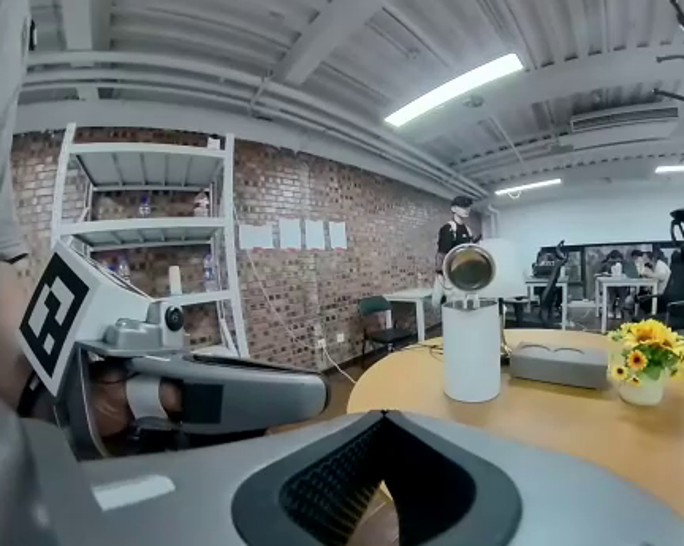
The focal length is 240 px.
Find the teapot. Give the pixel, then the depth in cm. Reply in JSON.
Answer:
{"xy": [471, 334], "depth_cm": 44.2}

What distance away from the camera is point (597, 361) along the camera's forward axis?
333 millimetres

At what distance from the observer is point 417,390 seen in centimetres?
55.6

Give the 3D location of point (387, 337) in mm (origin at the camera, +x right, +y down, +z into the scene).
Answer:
(449, 663, 2351)

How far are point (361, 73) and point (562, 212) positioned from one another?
14.632ft

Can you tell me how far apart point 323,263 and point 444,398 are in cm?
216.1

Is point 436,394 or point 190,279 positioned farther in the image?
point 190,279

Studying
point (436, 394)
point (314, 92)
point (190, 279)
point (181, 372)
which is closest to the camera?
point (181, 372)

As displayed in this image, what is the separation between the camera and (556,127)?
2.23 meters

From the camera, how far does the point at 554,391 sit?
1.228ft

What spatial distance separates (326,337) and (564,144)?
12.848 feet

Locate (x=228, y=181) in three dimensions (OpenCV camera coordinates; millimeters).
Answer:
(-699, -560, 1419)

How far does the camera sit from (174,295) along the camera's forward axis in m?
1.41

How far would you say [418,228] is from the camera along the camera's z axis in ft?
11.79

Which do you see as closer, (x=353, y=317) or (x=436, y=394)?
(x=436, y=394)

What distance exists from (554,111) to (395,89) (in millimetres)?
2047

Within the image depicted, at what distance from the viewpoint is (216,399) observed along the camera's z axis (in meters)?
0.11

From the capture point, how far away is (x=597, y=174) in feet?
9.08
